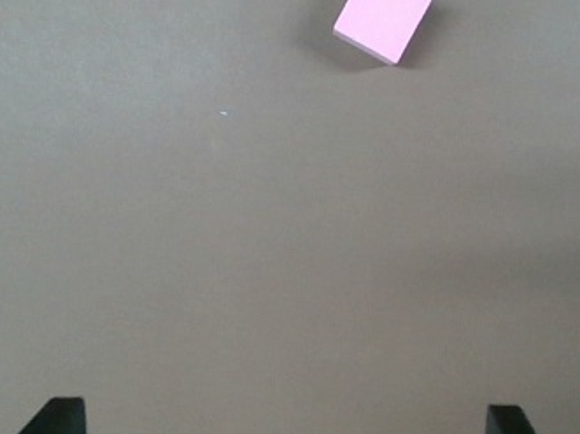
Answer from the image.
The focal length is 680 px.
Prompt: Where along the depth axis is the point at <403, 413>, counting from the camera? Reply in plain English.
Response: I'd say 0.666 metres.

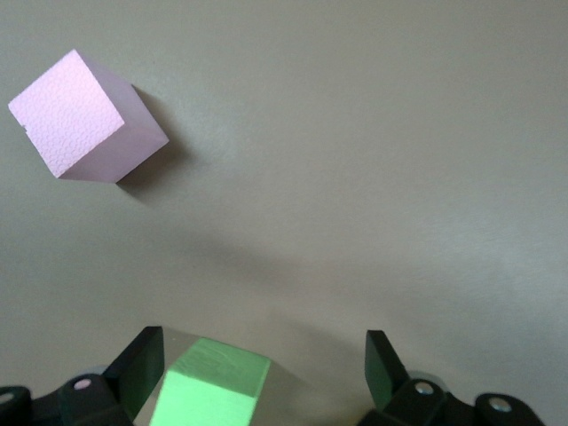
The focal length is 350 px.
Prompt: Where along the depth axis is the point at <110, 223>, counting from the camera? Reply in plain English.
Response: I'd say 0.281 metres.

